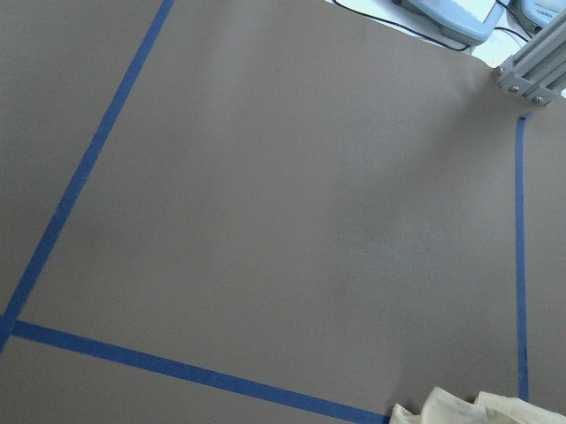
The depth of pixel (526,76) is 455 millimetres.
Measured point to point, pixel (526,76) and pixel (94,194) are 459 millimetres apart.
In the comparison between pixel (202,122) and pixel (542,98), the closer to the camera is pixel (202,122).
Seen from the camera, pixel (94,194) lies at a depth of 312 millimetres.
Measured from the camera, pixel (504,185) is 423 millimetres away.
In camera coordinates, pixel (475,323) has a depth of 357 millimetres.
From the lens, pixel (399,397) is about 318 millimetres away.
